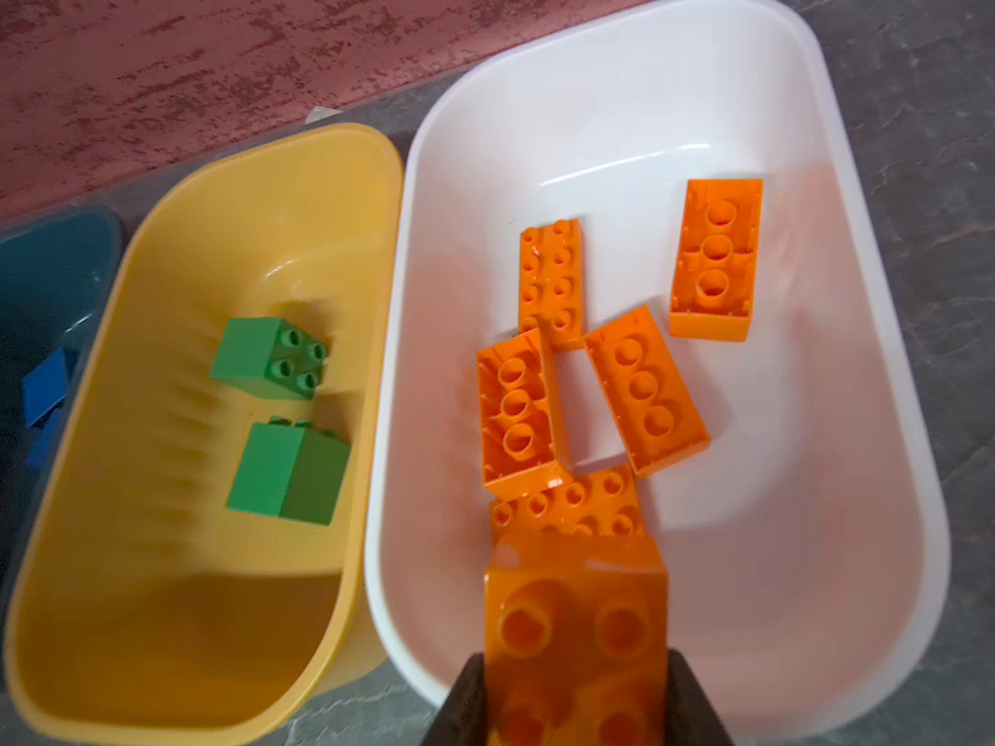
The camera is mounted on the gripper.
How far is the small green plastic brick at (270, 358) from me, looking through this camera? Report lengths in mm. 238
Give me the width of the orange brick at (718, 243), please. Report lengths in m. 0.031
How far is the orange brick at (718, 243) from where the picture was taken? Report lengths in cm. 20.2
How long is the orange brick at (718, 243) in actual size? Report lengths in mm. 67
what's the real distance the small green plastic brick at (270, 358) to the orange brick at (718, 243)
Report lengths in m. 0.219
